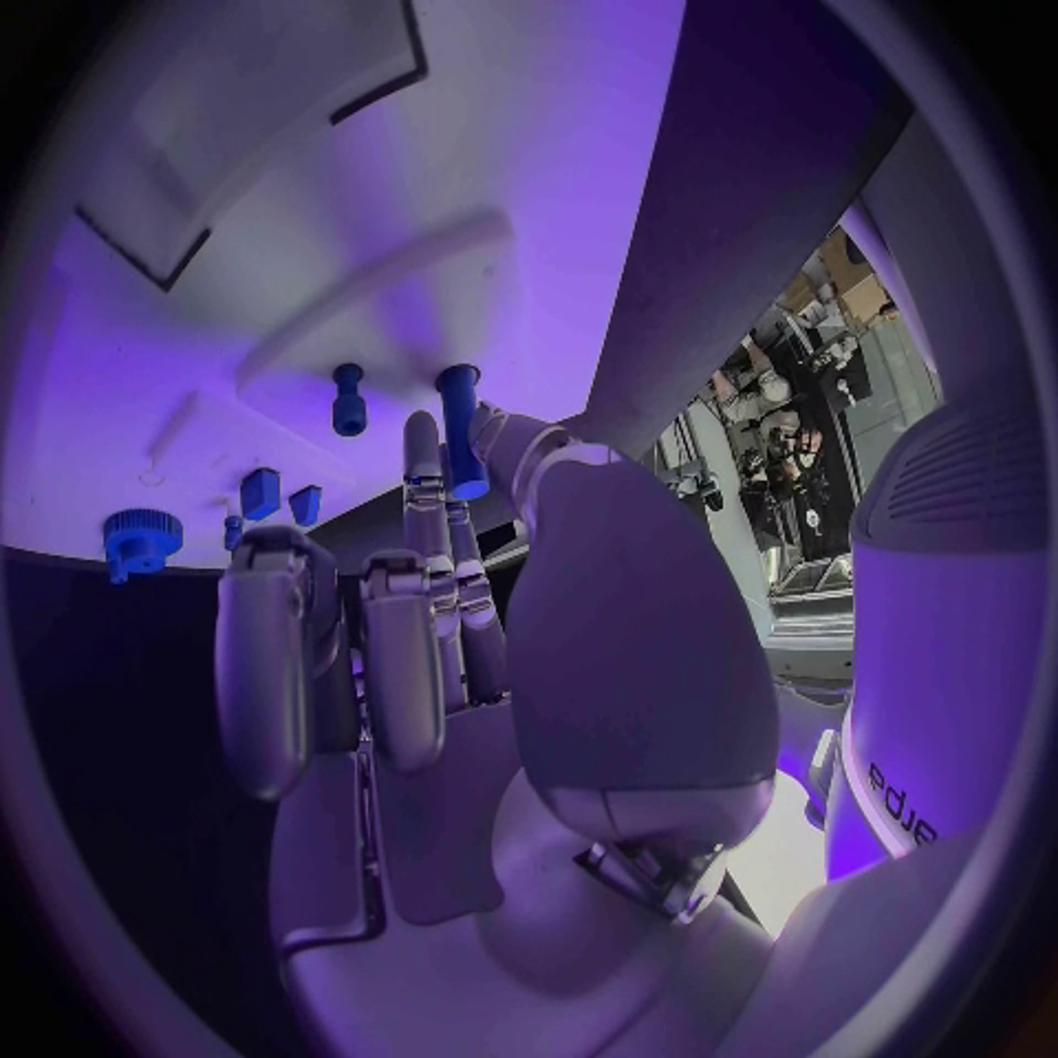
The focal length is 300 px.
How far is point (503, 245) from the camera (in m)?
0.078
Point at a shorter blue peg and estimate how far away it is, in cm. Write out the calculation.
Position in the image: (349, 397)
Opposite edges: (349, 364), (349, 437)
Span in pixels = 437 − 364 = 73 px
Physical span ≈ 2.2 cm
Distance from the camera = focal length × physical span ÷ span in pixels = 300 × 2.2 ÷ 73 = 9.0 cm
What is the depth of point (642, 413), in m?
0.294
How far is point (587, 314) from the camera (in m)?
0.125
